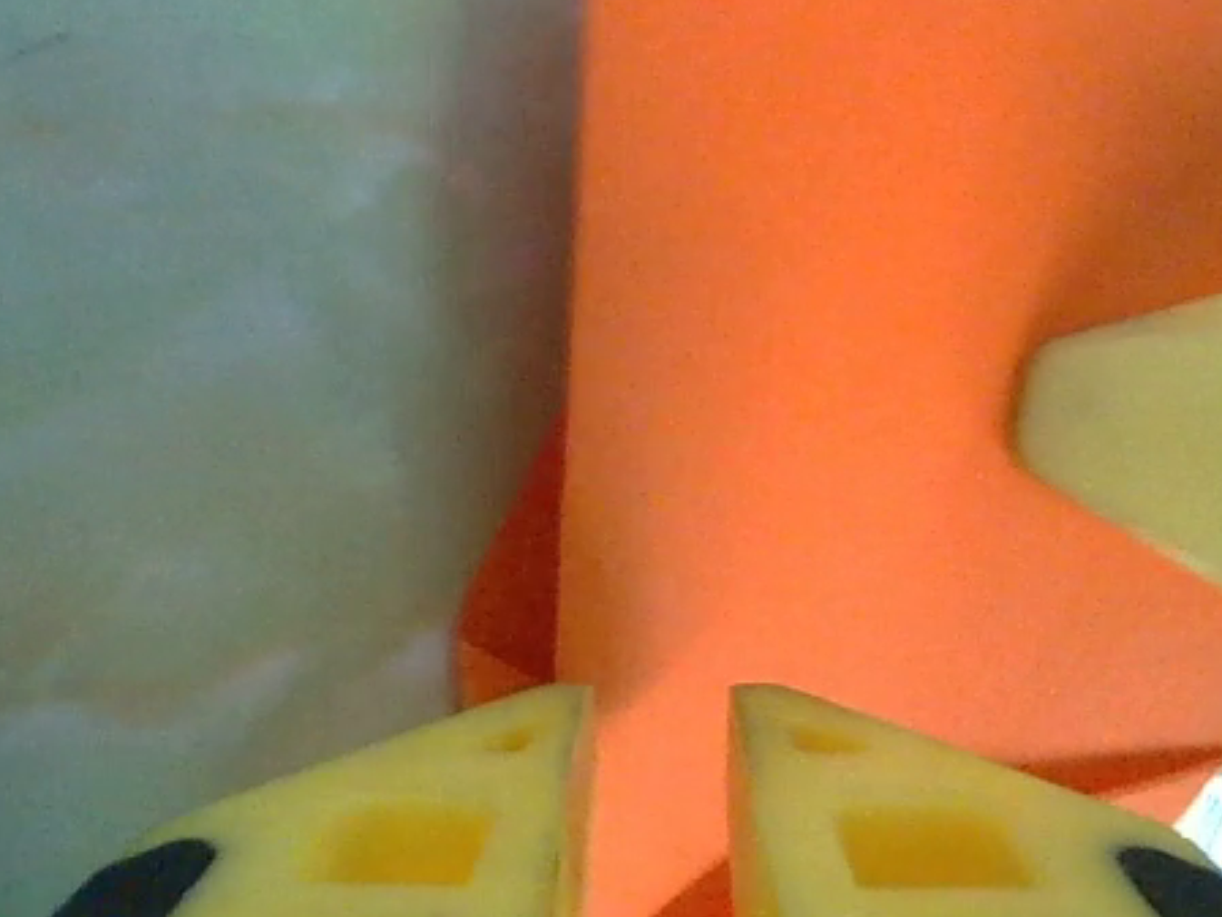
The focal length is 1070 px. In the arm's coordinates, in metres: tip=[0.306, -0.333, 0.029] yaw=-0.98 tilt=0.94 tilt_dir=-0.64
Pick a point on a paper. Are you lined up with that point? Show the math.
Paper: pixel (880, 167)
Spot straight below the gripper: (630, 657)
Gap right in the picture ≈ 0.031 m
Gap up in the picture ≈ 0.043 m
Picture right, in the arm's axes = (cos(yaw), sin(yaw)) = (cos(-0.98), sin(-0.98)) = (0.557, -0.830)
Picture up, in the arm's axes = (-sin(yaw), cos(yaw)) = (0.830, 0.557)
Move = gap right * picture right + gap up * picture up = 0.031 * (0.557, -0.830) + 0.043 * (0.830, 0.557) = (0.053, -0.002) m
Target = tip + move = (0.306, -0.333) + (0.053, -0.002) = (0.359, -0.335) m
Length of the move = sqrt(0.053^2 + (-0.002)^2) = 0.053 m
Lined up (within 0.02 m)? 0.053 >= 0.02, so no
